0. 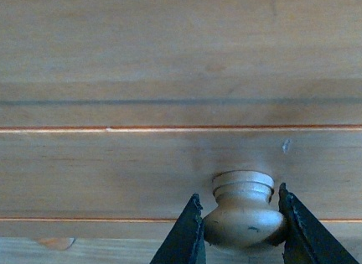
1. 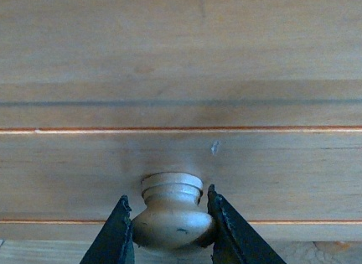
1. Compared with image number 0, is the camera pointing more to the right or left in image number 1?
right
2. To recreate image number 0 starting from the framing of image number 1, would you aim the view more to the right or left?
left
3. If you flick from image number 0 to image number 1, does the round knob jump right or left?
left
